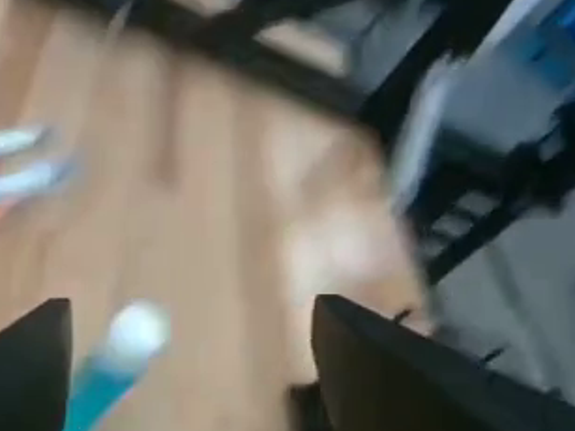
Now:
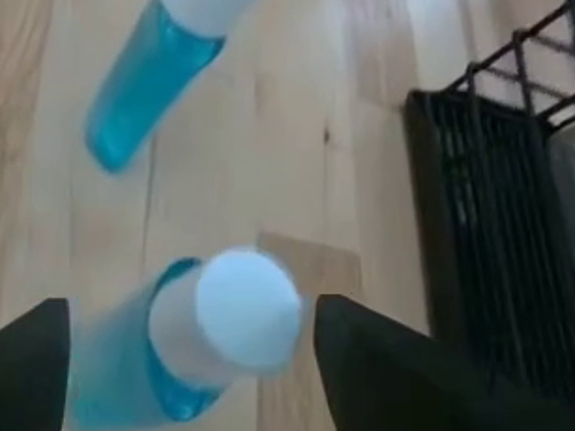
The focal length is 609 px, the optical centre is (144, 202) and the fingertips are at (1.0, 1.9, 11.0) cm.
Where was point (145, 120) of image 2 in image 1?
[86, 421]
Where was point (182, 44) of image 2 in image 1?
[108, 380]
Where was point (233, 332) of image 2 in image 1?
out of view
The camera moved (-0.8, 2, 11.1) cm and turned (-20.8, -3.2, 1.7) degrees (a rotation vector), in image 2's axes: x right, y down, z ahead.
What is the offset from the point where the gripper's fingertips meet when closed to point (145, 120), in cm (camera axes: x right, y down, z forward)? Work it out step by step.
In image 1: (86, 421)
Lens distortion: small
With the camera's turn undone = (86, 421) rotated by (20.8, 3.2, -1.7) degrees = (126, 192)
Disparity in y = 192 − 120 = 72 px
Pixels from centre = 192 − 202 = -10 px
Depth = (focal length × move down − pixels from centre × move ahead) ÷ disparity = (609 × 2 − (-10) × 11.1) ÷ 72 = (1218 − (-111)) ÷ 72 = 1329 ÷ 72 = 18.5 cm
Right of the camera = (x − centre x) × depth ÷ focal length = (145 − 144) × 18.5 ÷ 609 = 0.0 cm
Down from the camera = (y − centre y) × depth ÷ focal length = (120 − 202) × 18.5 ÷ 609 = -2.5 cm
Offset = (right, down, depth) − fingertips = (0.0, -2.5, 18.5) − (1.0, 1.9, 11.0) = (-1.0, -4.4, 7.5) cm
Would the fingertips close on that exact spot? no
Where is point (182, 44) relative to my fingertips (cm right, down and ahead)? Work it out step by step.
In image 1: (108, 380)
Lens distortion: small
With the camera's turn undone = (108, 380) rotated by (20.8, 3.2, -1.7) degrees = (145, 154)
Disparity in y = 154 − 44 = 110 px
Pixels from centre = 154 − 202 = -48 px
Depth = (focal length × move down − pixels from centre × move ahead) ÷ disparity = (609 × 2 − (-48) × 11.1) ÷ 110 = (1218 − (-532.8)) ÷ 110 = 1750.8 ÷ 110 = 15.9 cm
Right of the camera = (x − centre x) × depth ÷ focal length = (182 − 144) × 15.9 ÷ 609 = 1.0 cm
Down from the camera = (y − centre y) × depth ÷ focal length = (44 − 202) × 15.9 ÷ 609 = -4.1 cm
Offset = (right, down, depth) − fingertips = (1.0, -4.1, 15.9) − (1.0, 1.9, 11.0) = (0.0, -6.0, 4.9) cm
Would the fingertips close on that exact spot? no
